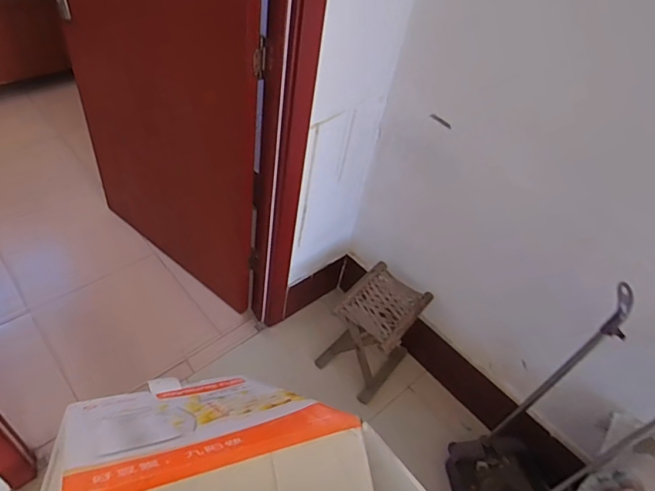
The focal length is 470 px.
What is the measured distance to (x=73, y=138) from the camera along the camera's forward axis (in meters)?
2.32

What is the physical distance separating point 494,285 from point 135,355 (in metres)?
1.21

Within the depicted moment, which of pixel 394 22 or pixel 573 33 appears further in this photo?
pixel 394 22

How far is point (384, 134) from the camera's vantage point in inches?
56.74

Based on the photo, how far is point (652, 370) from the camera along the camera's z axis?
3.982ft

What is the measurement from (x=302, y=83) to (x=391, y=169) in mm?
528

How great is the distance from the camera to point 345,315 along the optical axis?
1466mm

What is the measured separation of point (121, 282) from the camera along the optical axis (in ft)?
5.70

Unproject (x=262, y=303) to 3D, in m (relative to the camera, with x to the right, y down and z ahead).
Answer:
(-0.237, 0.210, 1.680)

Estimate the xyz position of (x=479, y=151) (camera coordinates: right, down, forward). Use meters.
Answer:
(0.392, -0.244, 1.246)

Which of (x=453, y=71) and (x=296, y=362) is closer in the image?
(x=453, y=71)

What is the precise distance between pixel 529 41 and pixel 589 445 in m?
1.11

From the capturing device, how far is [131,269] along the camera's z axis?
69.75 inches

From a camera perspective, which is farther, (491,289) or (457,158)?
(491,289)

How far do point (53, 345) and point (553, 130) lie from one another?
1656mm

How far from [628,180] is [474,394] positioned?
37.04 inches

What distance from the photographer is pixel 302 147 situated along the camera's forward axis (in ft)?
3.97

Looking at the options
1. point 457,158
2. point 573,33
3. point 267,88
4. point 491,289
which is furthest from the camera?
point 491,289

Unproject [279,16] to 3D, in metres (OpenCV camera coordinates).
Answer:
(-0.102, -0.482, 0.977)

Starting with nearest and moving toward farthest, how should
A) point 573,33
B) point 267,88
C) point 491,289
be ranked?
point 573,33
point 267,88
point 491,289

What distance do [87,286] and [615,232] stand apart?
1.68 meters

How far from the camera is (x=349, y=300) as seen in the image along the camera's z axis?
1485mm

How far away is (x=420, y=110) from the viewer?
4.242ft
